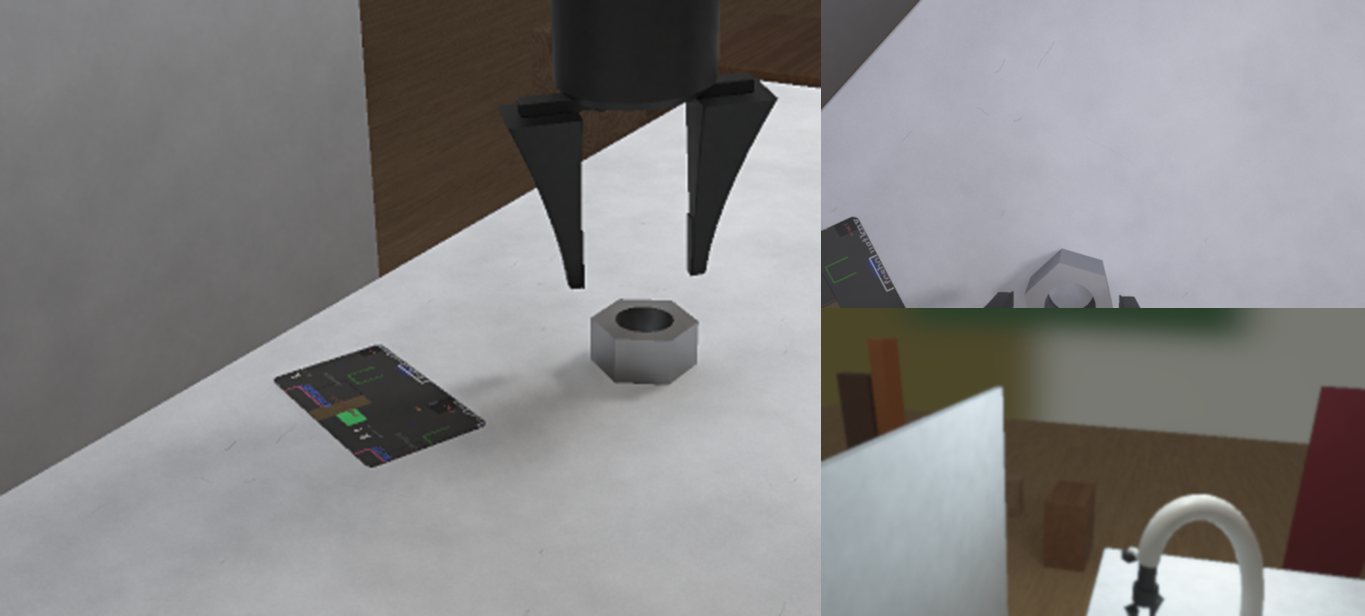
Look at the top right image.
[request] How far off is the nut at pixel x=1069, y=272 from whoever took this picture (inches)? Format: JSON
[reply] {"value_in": 6.5}
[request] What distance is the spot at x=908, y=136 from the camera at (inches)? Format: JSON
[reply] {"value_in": 7.1}
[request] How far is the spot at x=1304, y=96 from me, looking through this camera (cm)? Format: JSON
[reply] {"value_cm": 18.3}
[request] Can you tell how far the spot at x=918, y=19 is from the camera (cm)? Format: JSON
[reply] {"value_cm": 17.5}
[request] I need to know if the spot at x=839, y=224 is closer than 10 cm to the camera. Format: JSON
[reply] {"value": false}
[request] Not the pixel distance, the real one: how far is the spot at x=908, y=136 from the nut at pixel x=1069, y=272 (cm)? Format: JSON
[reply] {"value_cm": 10.4}
